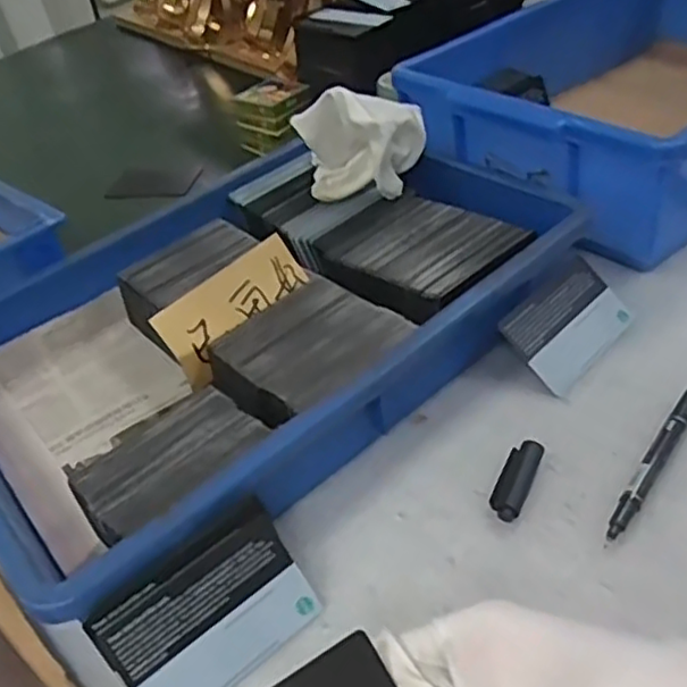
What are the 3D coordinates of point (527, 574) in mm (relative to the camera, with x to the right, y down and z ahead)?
(85, 106, 337)

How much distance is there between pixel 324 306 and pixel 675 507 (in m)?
0.21

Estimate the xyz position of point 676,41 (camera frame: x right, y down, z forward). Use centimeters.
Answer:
(31.4, -28.5, 69.3)

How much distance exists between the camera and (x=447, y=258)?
0.43 m

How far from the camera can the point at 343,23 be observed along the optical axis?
64.2 centimetres

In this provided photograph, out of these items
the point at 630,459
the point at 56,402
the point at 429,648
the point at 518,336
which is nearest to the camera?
the point at 429,648

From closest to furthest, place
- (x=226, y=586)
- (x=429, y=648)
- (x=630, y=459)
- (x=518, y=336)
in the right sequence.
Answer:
(x=429, y=648)
(x=226, y=586)
(x=630, y=459)
(x=518, y=336)

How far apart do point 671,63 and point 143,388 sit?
57.4cm

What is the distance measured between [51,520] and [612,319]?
1.119 feet

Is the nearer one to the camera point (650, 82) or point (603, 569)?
point (603, 569)

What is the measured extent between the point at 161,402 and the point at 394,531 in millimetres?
175

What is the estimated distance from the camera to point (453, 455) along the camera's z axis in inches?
15.49

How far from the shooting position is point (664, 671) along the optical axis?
21.2 cm

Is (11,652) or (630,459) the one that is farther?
(630,459)

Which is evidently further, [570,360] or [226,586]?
[570,360]

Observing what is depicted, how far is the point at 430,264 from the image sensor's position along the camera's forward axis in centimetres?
43.3

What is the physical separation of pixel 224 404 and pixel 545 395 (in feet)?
0.58

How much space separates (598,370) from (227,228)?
25.8cm

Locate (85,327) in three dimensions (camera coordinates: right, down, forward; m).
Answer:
(-0.179, -0.011, 0.508)

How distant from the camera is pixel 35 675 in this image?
32.8 cm

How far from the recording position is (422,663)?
230 mm

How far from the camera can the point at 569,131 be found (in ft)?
1.49

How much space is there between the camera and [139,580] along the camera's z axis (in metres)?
0.31
